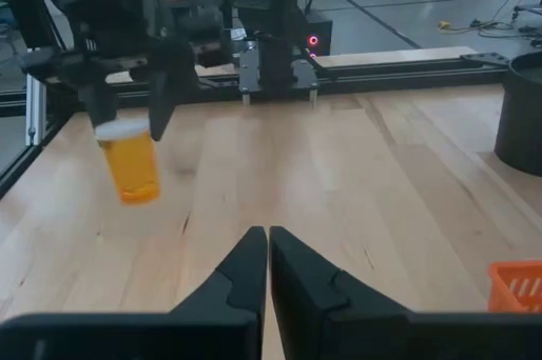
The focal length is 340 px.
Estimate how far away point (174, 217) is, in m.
0.348
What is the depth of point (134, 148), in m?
0.287
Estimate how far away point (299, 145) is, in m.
0.436
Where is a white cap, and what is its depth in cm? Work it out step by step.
Pixel: (119, 130)
Edge pixels: (95, 132), (147, 125)
Apparent span = sqrt((147 - 95)**2 + (132 - 125)**2) = 52 px
True span ~ 4.3 cm
Depth = focal length * true span / apparent span = 340 * 4.3 / 52 = 28.1 cm
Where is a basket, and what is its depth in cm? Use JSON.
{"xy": [531, 283], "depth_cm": 21.4}
